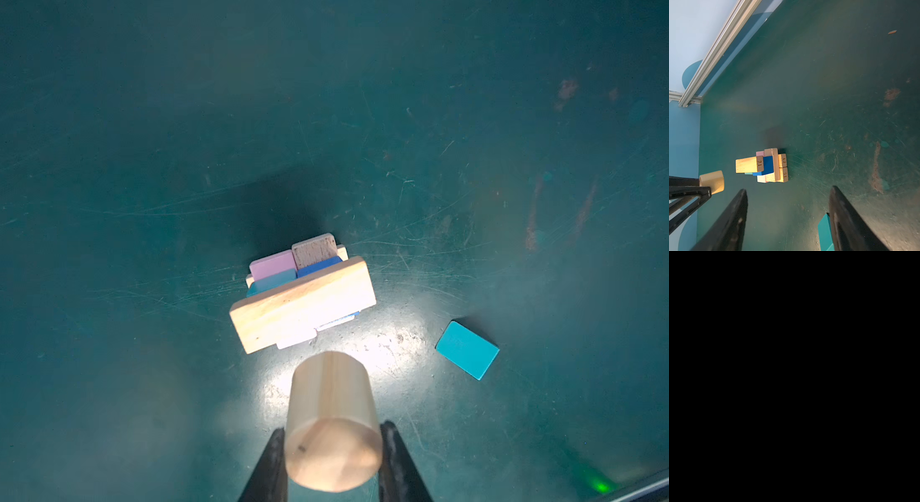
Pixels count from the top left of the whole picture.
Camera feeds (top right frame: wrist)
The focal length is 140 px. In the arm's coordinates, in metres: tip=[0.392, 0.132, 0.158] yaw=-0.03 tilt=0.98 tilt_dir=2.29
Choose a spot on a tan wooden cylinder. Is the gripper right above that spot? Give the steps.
Tan wooden cylinder: pixel (712, 181)
Going straight down, the gripper lands at: (857, 168)
Offset right in the image ~ -0.151 m
Offset up in the image ~ -0.017 m
Image right, in the arm's axes = (cos(yaw), sin(yaw)) = (cos(-0.03), sin(-0.03)) = (1.000, -0.030)
Image up, in the arm's axes = (-sin(yaw), cos(yaw)) = (0.030, 1.000)
Move = offset right * image right + offset up * image up = -0.151 * (1.000, -0.030) + (-0.017) * (0.030, 1.000) = (-0.152, -0.012) m
Target = tip + move = (0.392, 0.132) + (-0.152, -0.012) = (0.240, 0.120) m
Distance to move = sqrt((-0.152)**2 + (-0.012)**2) = 0.152 m
Lined up (within 0.02 m)? 0.152 >= 0.02, so no
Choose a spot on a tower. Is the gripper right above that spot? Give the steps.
Tower: pixel (767, 165)
Going straight down, the gripper lands at: (857, 168)
Offset right in the image ~ -0.147 m
Offset up in the image ~ -0.004 m
Image right, in the arm's axes = (cos(yaw), sin(yaw)) = (cos(-0.03), sin(-0.03)) = (1.000, -0.030)
Image up, in the arm's axes = (-sin(yaw), cos(yaw)) = (0.030, 1.000)
Move = offset right * image right + offset up * image up = -0.147 * (1.000, -0.030) + (-0.004) * (0.030, 1.000) = (-0.147, 0.000) m
Target = tip + move = (0.392, 0.132) + (-0.147, 0.000) = (0.245, 0.132) m
Distance to move = sqrt((-0.147)**2 + 0.000**2) = 0.147 m
Lined up (within 0.02 m)? 0.147 >= 0.02, so no
